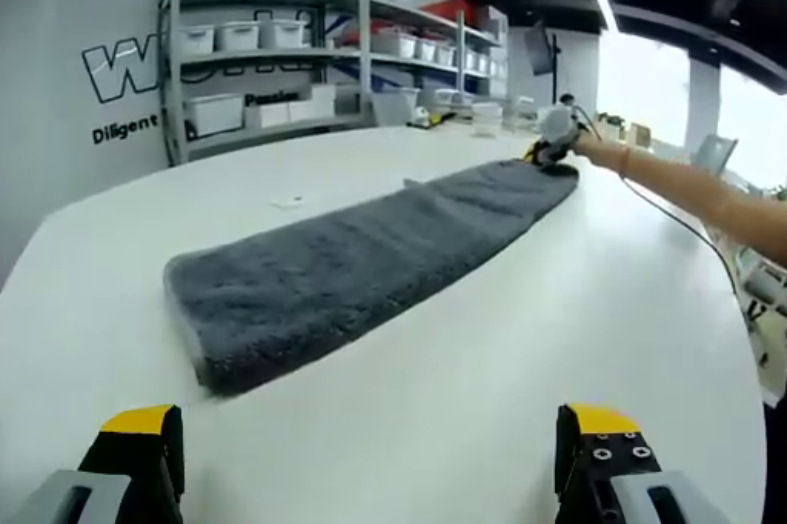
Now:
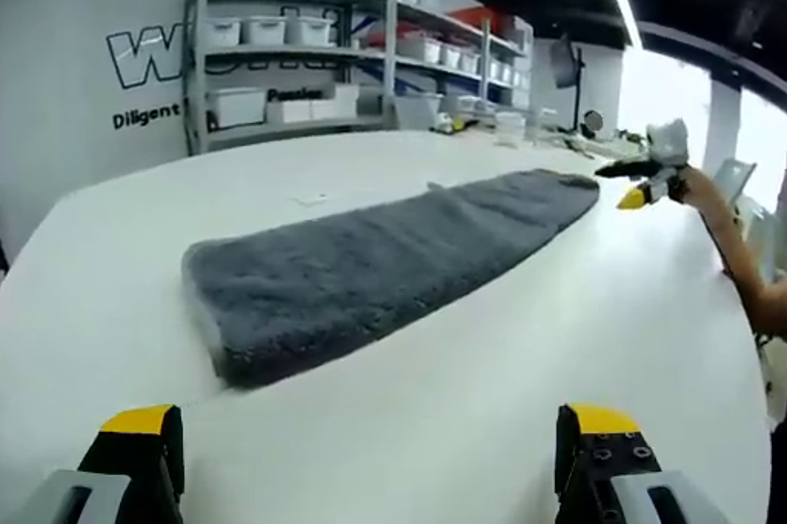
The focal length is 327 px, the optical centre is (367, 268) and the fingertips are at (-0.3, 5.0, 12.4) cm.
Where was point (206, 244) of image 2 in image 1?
[186, 257]
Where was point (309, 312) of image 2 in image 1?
[286, 317]
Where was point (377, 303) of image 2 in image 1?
[351, 305]
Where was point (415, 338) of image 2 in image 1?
[395, 336]
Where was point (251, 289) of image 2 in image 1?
[228, 298]
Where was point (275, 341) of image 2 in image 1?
[253, 349]
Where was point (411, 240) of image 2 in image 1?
[385, 237]
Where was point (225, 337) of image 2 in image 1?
[205, 347]
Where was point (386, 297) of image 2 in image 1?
[360, 298]
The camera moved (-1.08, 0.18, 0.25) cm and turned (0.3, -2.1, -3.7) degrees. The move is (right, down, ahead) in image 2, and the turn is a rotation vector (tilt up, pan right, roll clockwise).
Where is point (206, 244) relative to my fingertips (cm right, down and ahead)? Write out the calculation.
Same point in image 1: (186, 257)
Lens distortion: too large to triangulate
Estimated depth ≈ 27.2 cm
Right of the camera ≈ -14.6 cm
Down from the camera ≈ -2.2 cm
From the fingertips = (right, down, depth) - fingertips = (-14.6, -2.2, 27.2) - (-0.3, 5.0, 12.4) = (-14.3, -7.2, 14.8) cm
Between the fingers? no
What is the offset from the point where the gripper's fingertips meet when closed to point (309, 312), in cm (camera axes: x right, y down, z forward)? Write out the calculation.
Same point in image 1: (286, 317)
Lens distortion: too large to triangulate
Estimated depth ≈ 20.4 cm
Right of the camera = (x - centre x) × depth / focal length = (309 - 367) × 20.4 / 327 = -3.6 cm
Down from the camera = (y - centre y) × depth / focal length = (312 - 268) × 20.4 / 327 = 2.7 cm
From the fingertips = (right, down, depth) - fingertips = (-3.6, 2.7, 20.4) - (-0.3, 5.0, 12.4) = (-3.3, -2.3, 8.0) cm
Between the fingers? no
